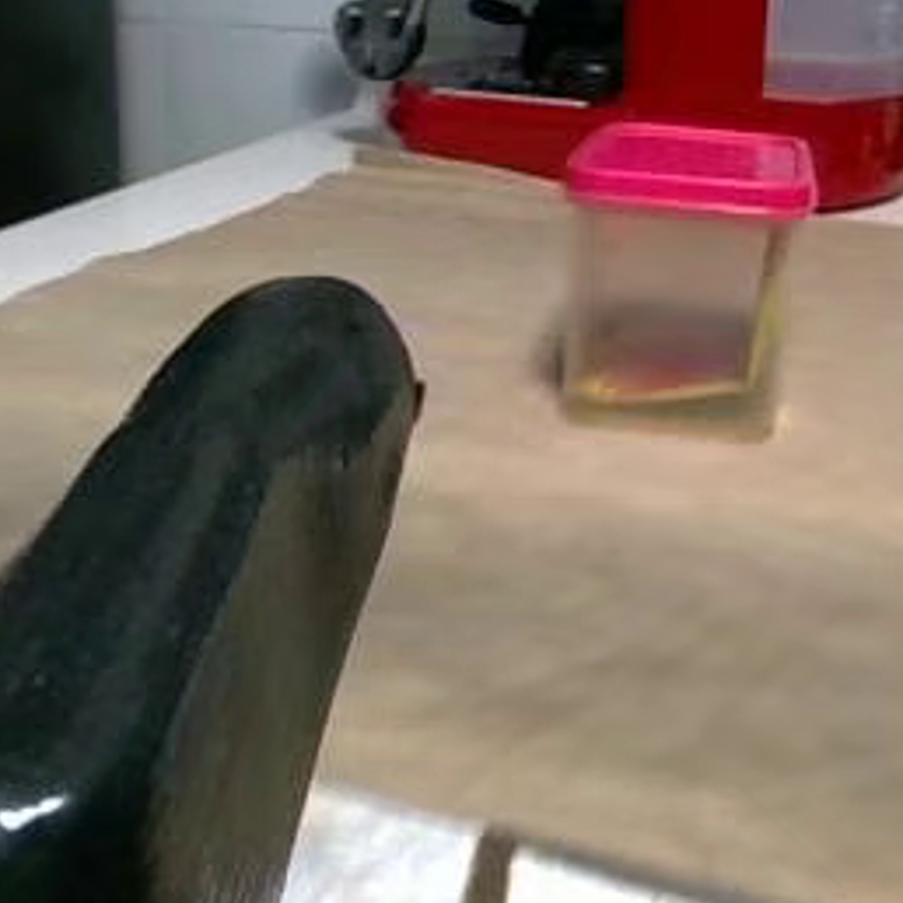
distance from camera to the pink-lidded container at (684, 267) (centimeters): 36
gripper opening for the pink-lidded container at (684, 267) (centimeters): 5
